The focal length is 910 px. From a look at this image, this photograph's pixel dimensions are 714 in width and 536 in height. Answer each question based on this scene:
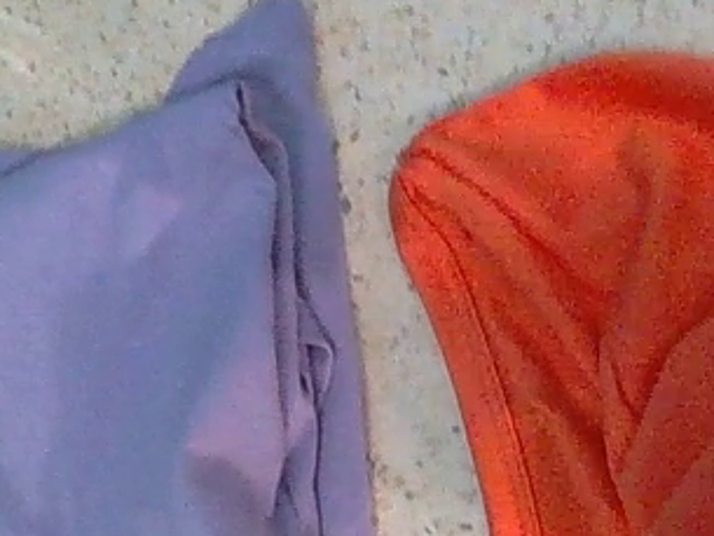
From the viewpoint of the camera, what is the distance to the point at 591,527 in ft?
0.653

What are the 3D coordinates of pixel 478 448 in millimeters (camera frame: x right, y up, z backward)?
(30, -44, -220)

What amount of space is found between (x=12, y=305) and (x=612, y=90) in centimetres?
18.0

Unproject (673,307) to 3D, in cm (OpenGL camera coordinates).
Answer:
(7.1, -0.9, -20.2)

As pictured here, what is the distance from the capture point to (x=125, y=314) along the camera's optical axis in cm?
25.6

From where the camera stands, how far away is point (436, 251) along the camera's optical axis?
0.773ft

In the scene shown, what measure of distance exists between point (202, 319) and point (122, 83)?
123 millimetres

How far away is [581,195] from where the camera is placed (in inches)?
8.65

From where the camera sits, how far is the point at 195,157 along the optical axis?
0.823 ft

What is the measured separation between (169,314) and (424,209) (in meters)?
0.074

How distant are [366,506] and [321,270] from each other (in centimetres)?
6.6

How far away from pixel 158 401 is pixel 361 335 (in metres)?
0.058

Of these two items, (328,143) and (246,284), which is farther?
(328,143)

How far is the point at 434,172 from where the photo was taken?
0.233 metres

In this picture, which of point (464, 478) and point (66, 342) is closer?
point (464, 478)

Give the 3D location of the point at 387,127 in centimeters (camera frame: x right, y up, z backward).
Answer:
(0.9, 4.0, -26.8)

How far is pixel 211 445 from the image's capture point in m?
0.225

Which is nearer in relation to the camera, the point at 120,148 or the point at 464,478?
the point at 464,478

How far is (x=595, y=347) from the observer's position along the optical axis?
0.692ft

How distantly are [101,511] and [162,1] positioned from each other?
0.178 m

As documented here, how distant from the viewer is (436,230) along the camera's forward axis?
0.235 meters
